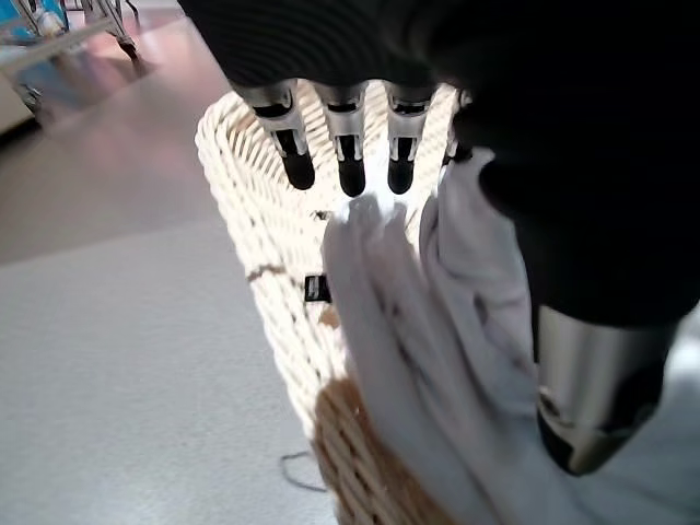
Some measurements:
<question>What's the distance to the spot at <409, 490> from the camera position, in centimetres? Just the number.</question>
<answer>13.2</answer>
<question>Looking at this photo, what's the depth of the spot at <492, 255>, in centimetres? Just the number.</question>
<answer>14.4</answer>
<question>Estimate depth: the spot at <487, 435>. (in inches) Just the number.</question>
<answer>5.2</answer>
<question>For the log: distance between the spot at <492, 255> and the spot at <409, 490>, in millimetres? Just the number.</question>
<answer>99</answer>
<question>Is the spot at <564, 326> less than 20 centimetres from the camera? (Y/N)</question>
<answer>Y.</answer>
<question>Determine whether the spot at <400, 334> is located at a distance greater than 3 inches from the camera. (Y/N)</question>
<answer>Y.</answer>
